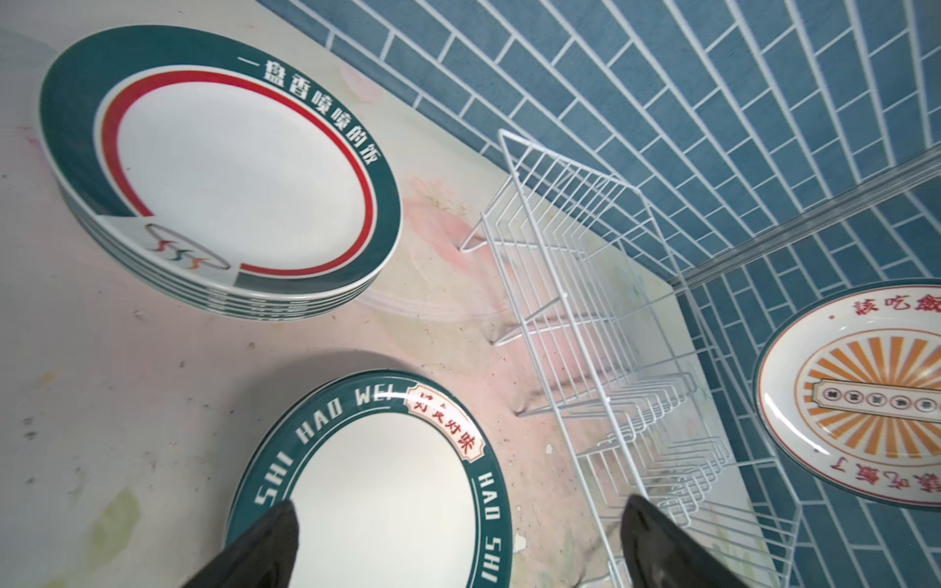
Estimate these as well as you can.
[request] Measured only along the gripper's pointing direction, how far away from the fingertips is the green-rimmed plate seen at (x=217, y=162)?
[reply] Approximately 19.1 cm
[request] Quick one: in the hand's frame, is the green-rimmed plate seen at (x=217, y=162) up or down from the tool line, and how far?
[reply] 7.8 cm up
[request] Left or right: where is the green-rimmed plate seen at (x=217, y=162) relative to the jaws?
[reply] Left
